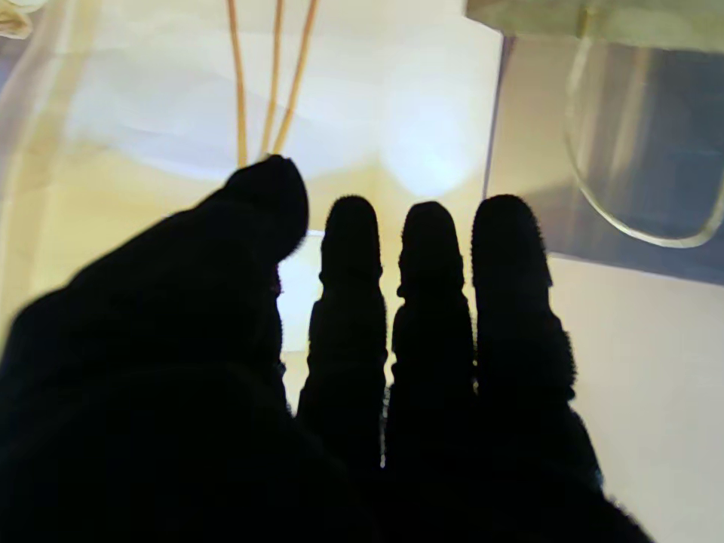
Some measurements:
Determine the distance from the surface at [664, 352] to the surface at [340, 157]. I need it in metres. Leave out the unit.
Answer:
0.482
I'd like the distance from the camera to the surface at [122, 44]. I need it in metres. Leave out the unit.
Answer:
0.590
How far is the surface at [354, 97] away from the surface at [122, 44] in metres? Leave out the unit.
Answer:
0.371
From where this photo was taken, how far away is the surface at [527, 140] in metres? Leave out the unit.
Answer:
0.532
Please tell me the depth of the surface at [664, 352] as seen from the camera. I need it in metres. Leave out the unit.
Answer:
0.543
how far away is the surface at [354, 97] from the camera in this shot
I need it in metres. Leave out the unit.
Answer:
0.559
